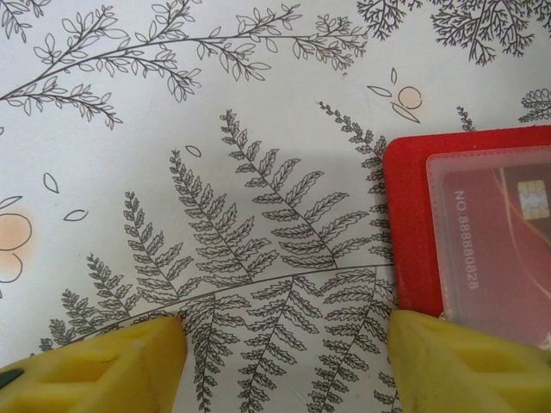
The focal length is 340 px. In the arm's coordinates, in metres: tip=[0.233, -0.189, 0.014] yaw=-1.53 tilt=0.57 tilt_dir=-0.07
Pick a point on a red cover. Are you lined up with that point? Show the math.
Red cover: at (406, 155)
Spot straight below the gripper: (284, 327)
Offset right in the image: about 0.035 m
Offset up in the image: about 0.049 m
Image right, in the arm's axes = (cos(yaw), sin(yaw)) = (cos(-1.53), sin(-1.53)) = (0.041, -0.999)
Image up, in the arm's axes = (-sin(yaw), cos(yaw)) = (0.999, 0.041)
Move = offset right * image right + offset up * image up = 0.035 * (0.041, -0.999) + 0.049 * (0.999, 0.041) = (0.050, -0.033) m
Goal = tip + move = (0.233, -0.189) + (0.050, -0.033) = (0.283, -0.222) m
Length of the move = sqrt(0.050^2 + (-0.033)^2) = 0.060 m
Lined up (within 0.02 m)? 0.060 >= 0.02, so no
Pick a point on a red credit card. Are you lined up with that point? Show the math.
Red credit card: at (496, 219)
Spot straight below the gripper: (284, 327)
Offset right in the image: about 0.060 m
Offset up in the image: about 0.030 m
Image right, in the arm's axes = (cos(yaw), sin(yaw)) = (cos(-1.53), sin(-1.53)) = (0.041, -0.999)
Image up, in the arm's axes = (-sin(yaw), cos(yaw)) = (0.999, 0.041)
Move = offset right * image right + offset up * image up = 0.060 * (0.041, -0.999) + 0.030 * (0.999, 0.041) = (0.032, -0.059) m
Goal = tip + move = (0.233, -0.189) + (0.032, -0.059) = (0.265, -0.248) m
Length of the move = sqrt(0.032^2 + (-0.059)^2) = 0.067 m
Lined up (within 0.02 m)? 0.067 >= 0.02, so no
